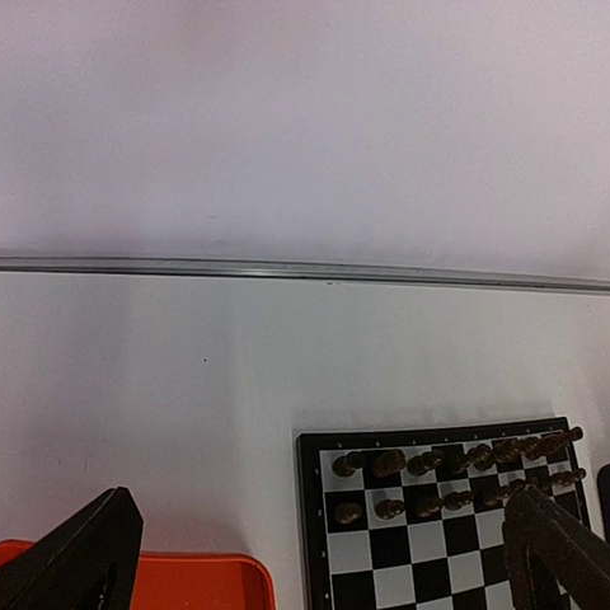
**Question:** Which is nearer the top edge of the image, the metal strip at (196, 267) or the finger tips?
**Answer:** The metal strip at (196, 267).

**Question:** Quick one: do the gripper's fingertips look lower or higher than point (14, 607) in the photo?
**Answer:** Higher.

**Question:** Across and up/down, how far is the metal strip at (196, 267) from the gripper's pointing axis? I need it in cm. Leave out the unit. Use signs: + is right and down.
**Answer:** (-12.1, +6.0)

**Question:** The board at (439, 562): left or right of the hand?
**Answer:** right

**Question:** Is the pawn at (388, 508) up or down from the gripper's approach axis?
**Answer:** down

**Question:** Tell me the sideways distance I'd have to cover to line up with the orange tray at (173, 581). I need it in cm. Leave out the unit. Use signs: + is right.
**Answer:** -10.3

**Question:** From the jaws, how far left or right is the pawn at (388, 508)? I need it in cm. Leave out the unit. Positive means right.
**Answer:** +4.9

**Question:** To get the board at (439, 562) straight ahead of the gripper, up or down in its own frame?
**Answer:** down

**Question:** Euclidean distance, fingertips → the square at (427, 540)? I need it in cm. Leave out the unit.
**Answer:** 25.7

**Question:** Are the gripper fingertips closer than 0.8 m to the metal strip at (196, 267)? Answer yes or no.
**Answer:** Yes.

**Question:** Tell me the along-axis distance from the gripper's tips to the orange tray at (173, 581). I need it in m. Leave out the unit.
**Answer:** 0.076

